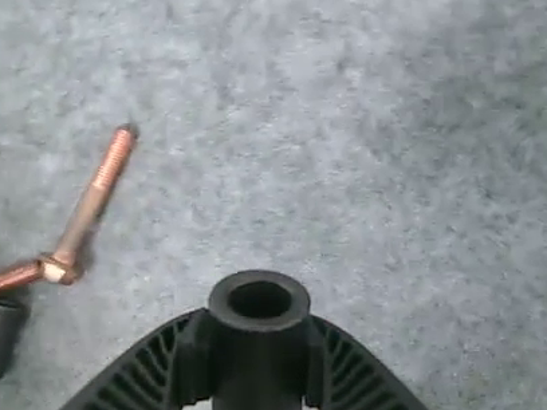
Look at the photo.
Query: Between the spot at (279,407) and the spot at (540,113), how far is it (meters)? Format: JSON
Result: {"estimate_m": 0.175}
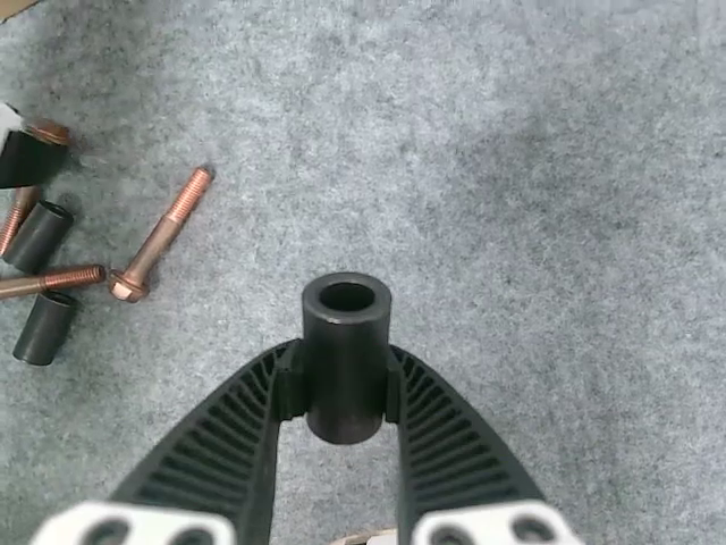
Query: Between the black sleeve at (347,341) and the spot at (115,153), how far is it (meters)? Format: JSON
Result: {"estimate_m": 0.215}
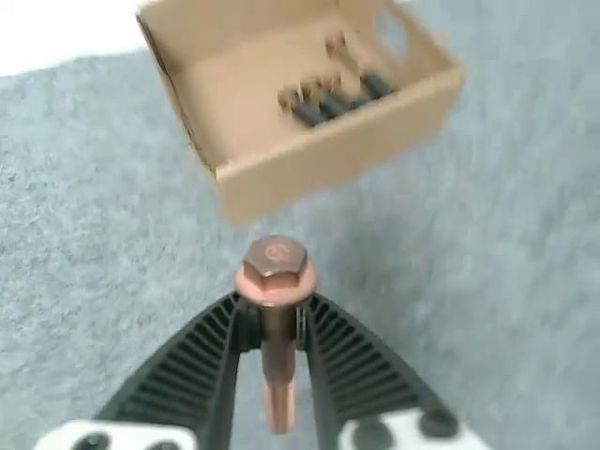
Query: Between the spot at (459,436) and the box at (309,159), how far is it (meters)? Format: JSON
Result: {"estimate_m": 0.233}
